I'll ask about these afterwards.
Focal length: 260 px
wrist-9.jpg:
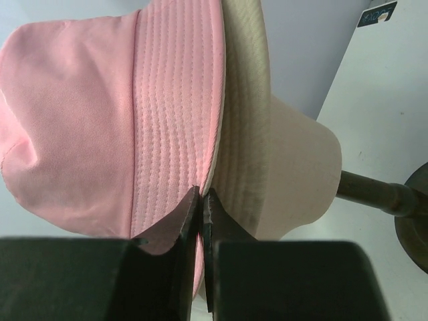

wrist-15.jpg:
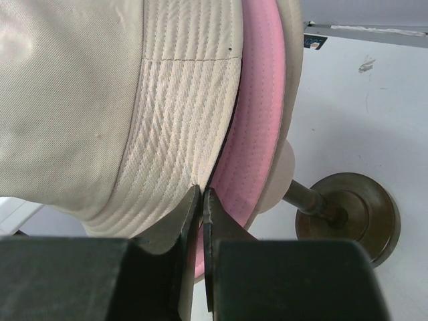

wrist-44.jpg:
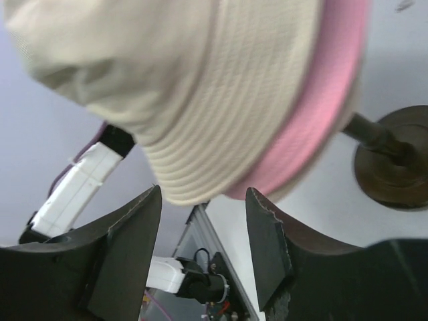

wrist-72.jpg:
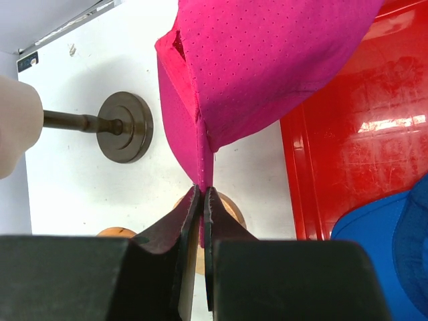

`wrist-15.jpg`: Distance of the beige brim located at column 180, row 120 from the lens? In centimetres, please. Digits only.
16.4
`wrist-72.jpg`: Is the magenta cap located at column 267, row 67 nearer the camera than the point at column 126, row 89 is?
Yes
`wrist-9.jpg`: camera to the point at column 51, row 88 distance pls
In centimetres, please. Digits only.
18.1
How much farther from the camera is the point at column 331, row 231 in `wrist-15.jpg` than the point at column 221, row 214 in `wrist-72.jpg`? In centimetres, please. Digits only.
30.0
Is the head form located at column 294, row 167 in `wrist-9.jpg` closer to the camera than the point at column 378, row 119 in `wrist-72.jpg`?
Yes
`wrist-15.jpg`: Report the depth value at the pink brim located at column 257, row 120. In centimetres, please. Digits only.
16.0
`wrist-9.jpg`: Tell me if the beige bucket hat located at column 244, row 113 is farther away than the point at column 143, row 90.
No
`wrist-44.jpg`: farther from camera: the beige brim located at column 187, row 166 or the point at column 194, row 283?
point at column 194, row 283
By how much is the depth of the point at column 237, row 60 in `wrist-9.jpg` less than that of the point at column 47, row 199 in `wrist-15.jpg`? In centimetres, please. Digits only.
2.3
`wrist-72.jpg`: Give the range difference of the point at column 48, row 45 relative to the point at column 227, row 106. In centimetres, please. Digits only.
57.9
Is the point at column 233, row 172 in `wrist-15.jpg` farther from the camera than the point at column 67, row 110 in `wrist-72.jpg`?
No
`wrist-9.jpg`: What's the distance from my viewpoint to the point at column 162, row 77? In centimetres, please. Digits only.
16.5
